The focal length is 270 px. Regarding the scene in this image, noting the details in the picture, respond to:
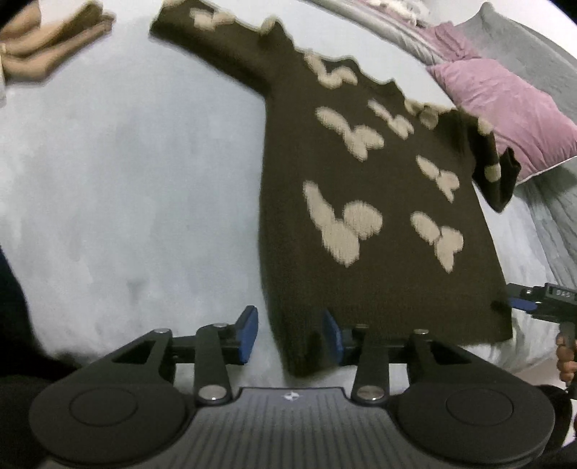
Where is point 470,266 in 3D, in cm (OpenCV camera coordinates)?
(24.2, 2.2, 30.0)

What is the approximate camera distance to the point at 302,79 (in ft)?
1.033

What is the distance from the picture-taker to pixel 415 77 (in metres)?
0.657

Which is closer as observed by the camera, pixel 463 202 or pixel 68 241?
pixel 68 241

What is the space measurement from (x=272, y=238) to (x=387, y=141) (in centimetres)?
24.8

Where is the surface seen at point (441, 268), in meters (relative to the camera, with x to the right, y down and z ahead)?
(0.174, 0.021, 0.273)

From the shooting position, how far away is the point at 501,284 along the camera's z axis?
1.015 feet

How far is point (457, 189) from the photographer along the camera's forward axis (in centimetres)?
37.3

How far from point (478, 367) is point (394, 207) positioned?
243 mm

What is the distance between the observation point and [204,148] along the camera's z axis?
0.224 m

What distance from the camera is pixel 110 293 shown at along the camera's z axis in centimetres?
14.6

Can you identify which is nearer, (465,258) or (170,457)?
(170,457)

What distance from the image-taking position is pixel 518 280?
1.283 ft

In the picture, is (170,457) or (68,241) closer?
(170,457)

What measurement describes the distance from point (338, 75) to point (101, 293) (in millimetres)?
433

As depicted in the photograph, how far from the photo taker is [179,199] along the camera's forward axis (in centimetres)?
19.5

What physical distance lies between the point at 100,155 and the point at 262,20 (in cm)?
51.5

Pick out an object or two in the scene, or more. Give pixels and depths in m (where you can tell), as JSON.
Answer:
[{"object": "brown sweater", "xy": [379, 173], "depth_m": 0.297}, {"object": "pink pillow", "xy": [505, 108]}]
